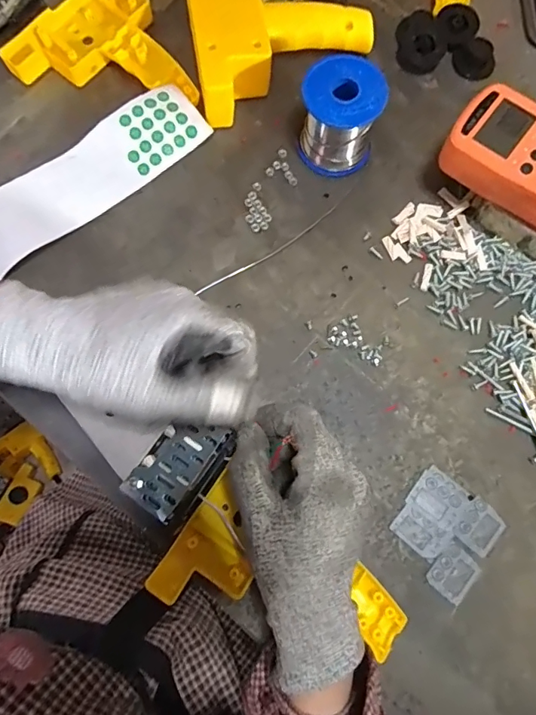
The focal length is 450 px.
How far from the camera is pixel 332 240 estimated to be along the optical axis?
0.379 metres

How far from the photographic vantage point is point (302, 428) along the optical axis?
25.6 cm

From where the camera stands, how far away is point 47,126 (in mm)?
403

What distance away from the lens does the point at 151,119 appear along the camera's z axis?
38.1 cm

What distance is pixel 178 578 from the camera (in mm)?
304

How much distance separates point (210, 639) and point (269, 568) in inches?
9.28

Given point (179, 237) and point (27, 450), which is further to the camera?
point (27, 450)

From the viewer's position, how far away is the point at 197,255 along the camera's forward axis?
37.4 cm

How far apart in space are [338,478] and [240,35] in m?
0.353

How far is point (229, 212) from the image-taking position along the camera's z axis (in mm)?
383

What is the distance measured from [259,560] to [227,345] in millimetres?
123

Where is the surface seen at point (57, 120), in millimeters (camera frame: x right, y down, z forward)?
(-185, -209, 403)

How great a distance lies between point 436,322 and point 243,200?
189 mm

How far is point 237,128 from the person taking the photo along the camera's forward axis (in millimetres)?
399

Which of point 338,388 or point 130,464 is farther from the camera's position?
point 338,388

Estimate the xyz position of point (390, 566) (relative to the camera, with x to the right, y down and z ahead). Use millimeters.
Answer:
(89, 152, 323)

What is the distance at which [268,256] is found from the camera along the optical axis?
1.233ft

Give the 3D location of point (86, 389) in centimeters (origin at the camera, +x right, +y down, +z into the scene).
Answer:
(-9.7, 1.7, 24.1)

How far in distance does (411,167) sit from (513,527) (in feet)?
0.987

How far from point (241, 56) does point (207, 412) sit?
0.974ft

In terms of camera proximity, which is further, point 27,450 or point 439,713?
point 27,450

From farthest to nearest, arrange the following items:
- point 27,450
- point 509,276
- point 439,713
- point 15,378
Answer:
point 27,450 > point 509,276 > point 439,713 > point 15,378

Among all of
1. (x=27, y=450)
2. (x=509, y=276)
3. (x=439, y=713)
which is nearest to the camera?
(x=439, y=713)
